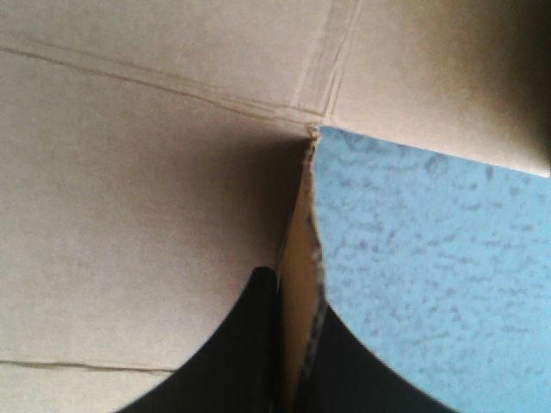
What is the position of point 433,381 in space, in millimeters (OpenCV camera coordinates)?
(73, 90, 198)

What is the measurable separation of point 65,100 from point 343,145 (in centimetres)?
9.1

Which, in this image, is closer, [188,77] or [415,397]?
[415,397]

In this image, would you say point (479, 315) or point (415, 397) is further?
point (479, 315)

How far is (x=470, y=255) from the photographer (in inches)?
7.08

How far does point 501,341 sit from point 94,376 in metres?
0.178

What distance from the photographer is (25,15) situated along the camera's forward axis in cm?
12.1

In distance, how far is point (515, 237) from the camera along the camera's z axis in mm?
183

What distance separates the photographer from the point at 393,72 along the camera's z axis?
0.150 meters

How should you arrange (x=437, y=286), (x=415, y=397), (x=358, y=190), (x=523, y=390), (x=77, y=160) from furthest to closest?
(x=523, y=390), (x=437, y=286), (x=358, y=190), (x=77, y=160), (x=415, y=397)

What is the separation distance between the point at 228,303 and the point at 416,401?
0.110 metres

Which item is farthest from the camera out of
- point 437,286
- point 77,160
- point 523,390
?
point 523,390

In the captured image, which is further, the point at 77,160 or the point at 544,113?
the point at 544,113

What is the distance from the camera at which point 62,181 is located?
0.443ft

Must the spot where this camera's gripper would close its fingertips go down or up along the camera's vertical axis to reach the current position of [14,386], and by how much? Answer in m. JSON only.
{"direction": "down", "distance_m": 0.037}

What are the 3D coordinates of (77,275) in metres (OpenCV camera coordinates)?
(-0.066, 0.030, 0.144)

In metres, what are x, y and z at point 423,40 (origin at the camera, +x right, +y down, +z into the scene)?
(0.052, -0.051, 0.149)

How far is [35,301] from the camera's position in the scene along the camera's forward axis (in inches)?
5.61

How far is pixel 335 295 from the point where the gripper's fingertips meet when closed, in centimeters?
5.3

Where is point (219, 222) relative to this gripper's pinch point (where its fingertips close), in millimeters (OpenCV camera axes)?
(-21, -19, 30)

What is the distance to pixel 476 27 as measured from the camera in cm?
15.2

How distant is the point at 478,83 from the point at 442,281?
8.2cm

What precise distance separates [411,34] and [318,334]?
4.34 inches

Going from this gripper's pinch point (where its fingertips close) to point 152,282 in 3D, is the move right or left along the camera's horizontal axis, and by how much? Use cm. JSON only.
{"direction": "left", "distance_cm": 4.4}

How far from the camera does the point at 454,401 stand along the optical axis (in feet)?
0.673

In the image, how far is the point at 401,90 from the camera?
153 mm

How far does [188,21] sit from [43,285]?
9.8 centimetres
